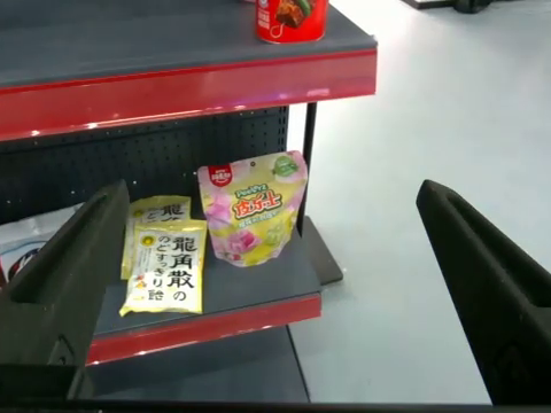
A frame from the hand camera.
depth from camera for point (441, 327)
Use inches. 46.6
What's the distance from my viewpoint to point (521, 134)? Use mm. 1860
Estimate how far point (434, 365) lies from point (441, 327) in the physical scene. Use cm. 12.4
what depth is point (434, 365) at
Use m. 1.106
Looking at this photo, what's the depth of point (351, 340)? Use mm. 1129
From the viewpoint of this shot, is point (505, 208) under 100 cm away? No
